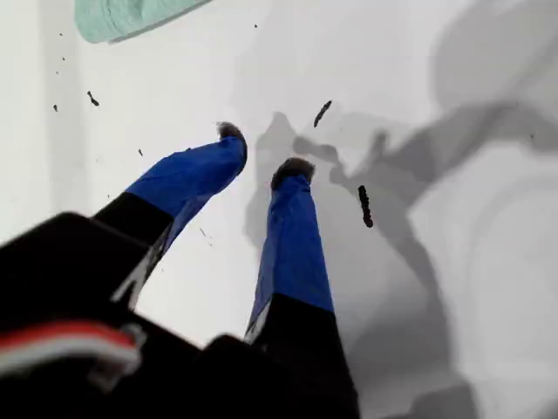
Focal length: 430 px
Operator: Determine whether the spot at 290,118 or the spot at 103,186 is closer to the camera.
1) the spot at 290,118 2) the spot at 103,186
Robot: 1) the spot at 290,118
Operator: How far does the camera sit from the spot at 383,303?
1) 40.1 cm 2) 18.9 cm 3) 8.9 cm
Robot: 2) 18.9 cm
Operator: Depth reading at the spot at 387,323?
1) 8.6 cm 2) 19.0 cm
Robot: 2) 19.0 cm
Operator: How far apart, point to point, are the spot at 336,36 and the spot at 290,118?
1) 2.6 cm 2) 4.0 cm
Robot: 2) 4.0 cm
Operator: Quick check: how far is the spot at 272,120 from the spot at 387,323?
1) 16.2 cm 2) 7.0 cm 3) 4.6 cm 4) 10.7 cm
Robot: 4) 10.7 cm
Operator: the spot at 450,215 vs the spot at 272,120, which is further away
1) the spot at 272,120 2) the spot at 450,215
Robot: 1) the spot at 272,120
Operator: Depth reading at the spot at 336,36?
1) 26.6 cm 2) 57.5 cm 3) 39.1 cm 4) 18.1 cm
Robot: 4) 18.1 cm
